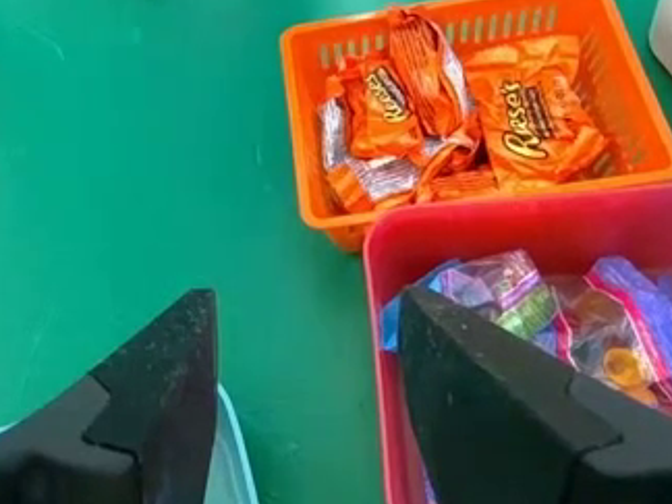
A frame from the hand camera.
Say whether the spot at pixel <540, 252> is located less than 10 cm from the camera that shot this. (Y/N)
N
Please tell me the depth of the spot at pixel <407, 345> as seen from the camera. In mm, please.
Depth: 104 mm.
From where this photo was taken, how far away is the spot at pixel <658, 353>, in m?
The depth is 0.266 m.
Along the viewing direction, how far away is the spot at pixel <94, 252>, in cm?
Looks like 35.1 cm.
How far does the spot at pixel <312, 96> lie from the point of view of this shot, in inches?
13.2 in.
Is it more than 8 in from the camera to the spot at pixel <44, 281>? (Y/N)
Y
